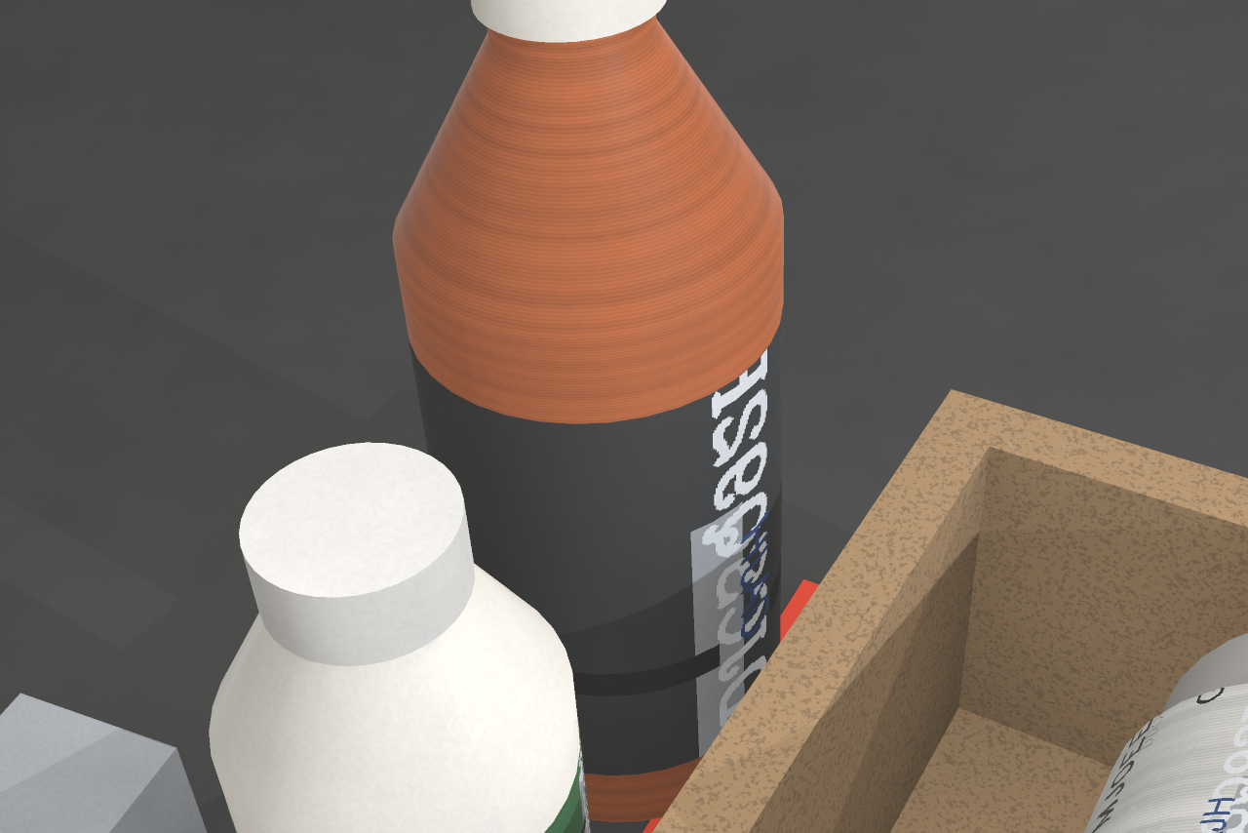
The distance from the camera to the surface at 744,116 minus the distance to the surface at 968,651 comes out to 211 millimetres.
Of the two, the surface at 501,494 and the surface at 977,185, the farther is the surface at 977,185.
The surface at 370,556 appears at a camera distance of 213 millimetres.
The camera sees the surface at 58,420 at a depth of 438 millimetres.
Along the camera's viewing axis, the surface at 124,558 is 396 millimetres out.
Measured point to point, the surface at 977,185 and the surface at 58,420 are 275 millimetres apart.
